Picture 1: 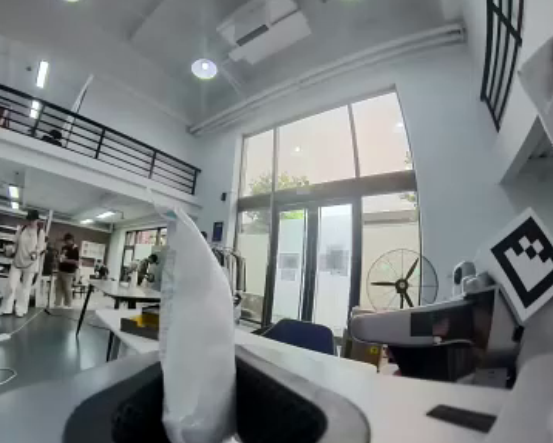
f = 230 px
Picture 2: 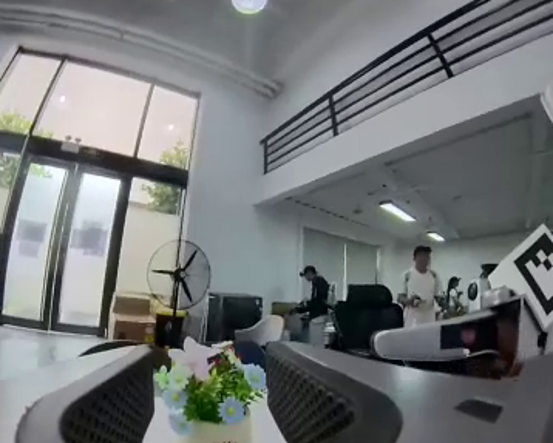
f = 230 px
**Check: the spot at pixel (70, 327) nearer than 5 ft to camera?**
no

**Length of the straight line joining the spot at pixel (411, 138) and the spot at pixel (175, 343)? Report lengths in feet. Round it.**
11 ft

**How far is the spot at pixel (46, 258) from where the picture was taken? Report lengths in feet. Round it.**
7 ft

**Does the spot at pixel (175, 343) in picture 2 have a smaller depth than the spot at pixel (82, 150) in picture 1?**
yes

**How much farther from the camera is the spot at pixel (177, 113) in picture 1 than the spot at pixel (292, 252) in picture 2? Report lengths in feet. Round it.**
3 ft

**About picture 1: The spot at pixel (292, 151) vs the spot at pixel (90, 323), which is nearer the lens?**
the spot at pixel (90, 323)

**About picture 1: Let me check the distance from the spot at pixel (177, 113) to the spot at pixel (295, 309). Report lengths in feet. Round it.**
17 ft

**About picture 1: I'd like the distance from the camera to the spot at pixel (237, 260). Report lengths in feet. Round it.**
14 ft

